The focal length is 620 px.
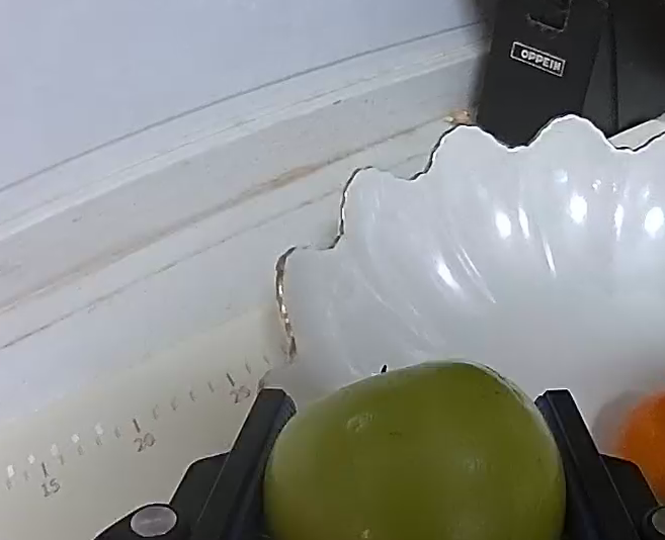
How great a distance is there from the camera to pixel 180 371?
0.949ft

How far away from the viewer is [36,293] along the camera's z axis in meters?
0.332

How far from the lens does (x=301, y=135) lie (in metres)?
0.387

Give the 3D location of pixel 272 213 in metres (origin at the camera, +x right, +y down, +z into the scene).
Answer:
(-0.036, -0.034, 0.376)

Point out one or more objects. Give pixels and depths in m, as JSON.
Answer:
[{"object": "green fruit", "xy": [416, 506], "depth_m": 0.076}, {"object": "white bowl", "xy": [583, 248], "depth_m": 0.296}]

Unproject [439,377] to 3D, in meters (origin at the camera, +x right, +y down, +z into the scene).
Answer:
(0.016, 0.016, 0.090)

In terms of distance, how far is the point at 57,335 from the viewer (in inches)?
12.24

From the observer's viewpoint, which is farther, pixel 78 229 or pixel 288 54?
pixel 288 54

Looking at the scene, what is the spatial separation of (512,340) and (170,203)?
20.9cm

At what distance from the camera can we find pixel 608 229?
294 millimetres

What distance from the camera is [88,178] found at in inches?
13.03

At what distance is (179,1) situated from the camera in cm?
30.8

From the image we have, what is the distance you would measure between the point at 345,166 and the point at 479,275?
6.00 inches

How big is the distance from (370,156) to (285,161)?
63 mm

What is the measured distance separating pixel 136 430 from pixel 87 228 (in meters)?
0.129

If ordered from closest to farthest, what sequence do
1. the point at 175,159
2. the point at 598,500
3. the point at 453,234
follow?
the point at 598,500 < the point at 453,234 < the point at 175,159

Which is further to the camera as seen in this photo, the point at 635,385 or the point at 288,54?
the point at 288,54

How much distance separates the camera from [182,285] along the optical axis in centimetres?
33.4
